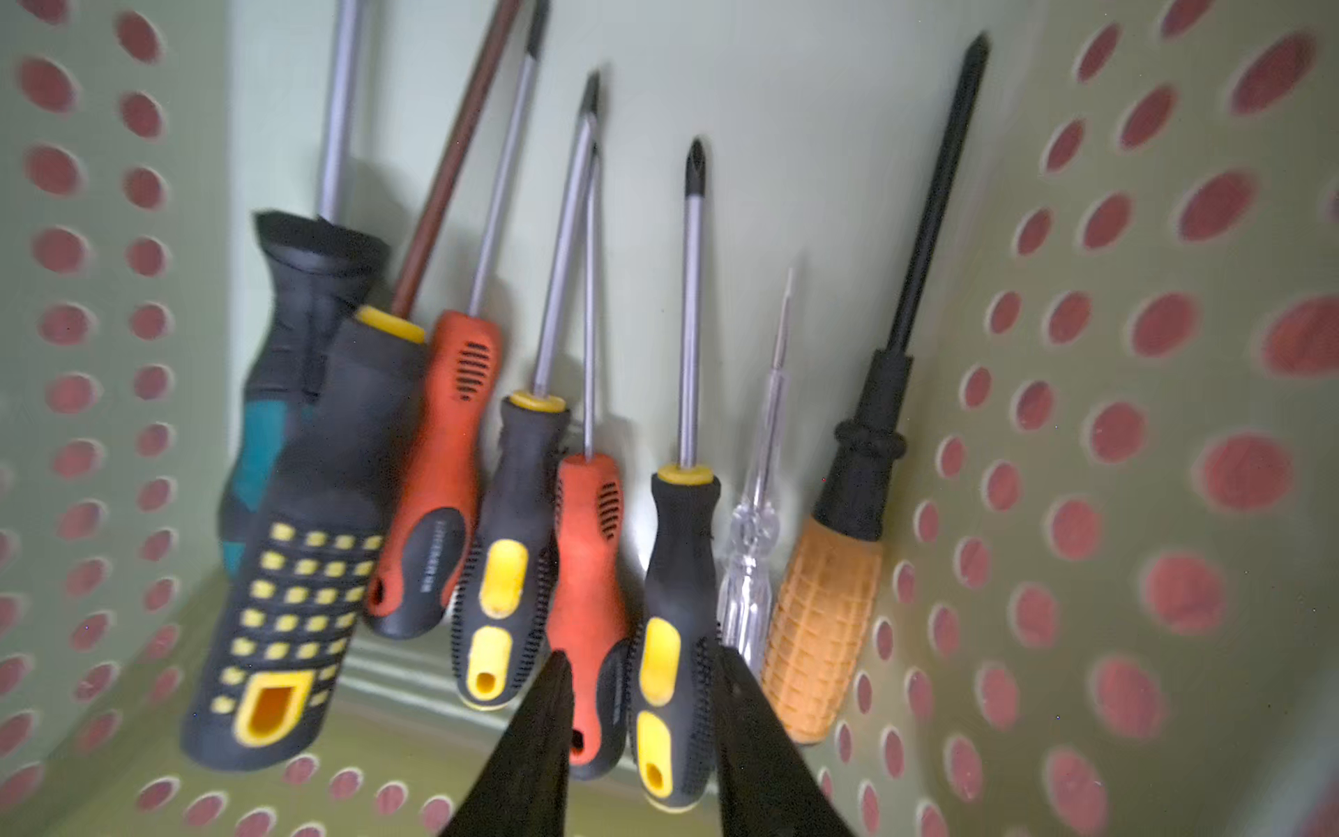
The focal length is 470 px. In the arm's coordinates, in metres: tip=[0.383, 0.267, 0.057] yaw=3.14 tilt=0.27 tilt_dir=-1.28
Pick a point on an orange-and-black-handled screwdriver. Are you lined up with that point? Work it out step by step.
Orange-and-black-handled screwdriver: pixel (588, 617)
Spot straight below the gripper: (664, 610)
Offset right in the picture: about -0.020 m
Offset up in the picture: about -0.004 m
Picture right, in the arm's axes = (cos(yaw), sin(yaw)) = (cos(3.14), sin(3.14)) = (-1.000, 0.002)
Picture up, in the arm's axes = (-sin(yaw), cos(yaw)) = (-0.002, -1.000)
Move = offset right * picture right + offset up * picture up = -0.020 * (-1.000, 0.002) + (-0.004) * (-0.002, -1.000) = (0.020, 0.004) m
New position = tip + move = (0.383, 0.267) + (0.020, 0.004) = (0.403, 0.271) m
Length of the move = sqrt(0.020^2 + 0.004^2) = 0.02040 m
Lined up (within 0.02 m)? 0.02040 >= 0.02, so no
